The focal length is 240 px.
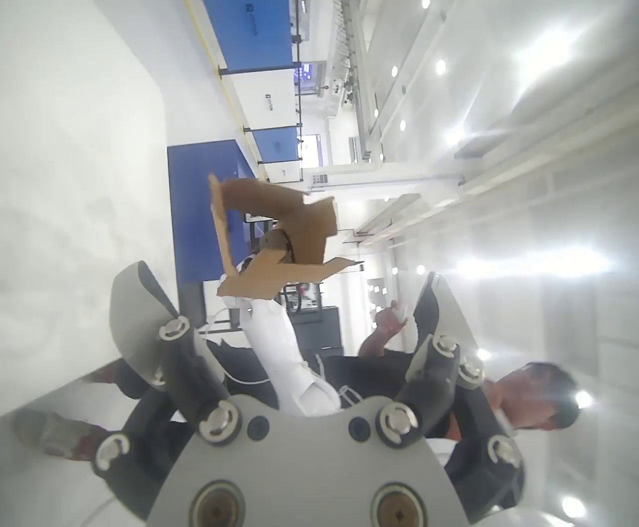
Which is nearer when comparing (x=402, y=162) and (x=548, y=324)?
(x=548, y=324)

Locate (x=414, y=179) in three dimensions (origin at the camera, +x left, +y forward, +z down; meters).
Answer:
(-2.633, 6.023, -2.132)

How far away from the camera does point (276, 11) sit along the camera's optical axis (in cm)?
250.3

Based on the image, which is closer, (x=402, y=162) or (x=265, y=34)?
(x=265, y=34)

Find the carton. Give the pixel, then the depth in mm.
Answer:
(304, 225), 224 mm

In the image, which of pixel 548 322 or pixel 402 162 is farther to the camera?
pixel 402 162

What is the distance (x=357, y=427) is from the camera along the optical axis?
61mm

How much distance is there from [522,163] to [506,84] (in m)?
1.363

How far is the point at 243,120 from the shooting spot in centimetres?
435.9

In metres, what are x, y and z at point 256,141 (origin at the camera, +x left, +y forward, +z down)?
(1.110, 4.876, -2.521)

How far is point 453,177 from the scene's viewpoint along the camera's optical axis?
18.687 ft

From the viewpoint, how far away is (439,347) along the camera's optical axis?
8.0 centimetres

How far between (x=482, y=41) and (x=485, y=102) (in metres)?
1.017

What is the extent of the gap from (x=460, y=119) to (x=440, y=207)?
6.247 feet

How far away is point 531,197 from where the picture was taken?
4.086m

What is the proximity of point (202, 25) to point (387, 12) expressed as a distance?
182.93 inches

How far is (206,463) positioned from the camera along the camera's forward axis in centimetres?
5.0

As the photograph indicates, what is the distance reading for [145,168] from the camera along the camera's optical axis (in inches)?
19.39
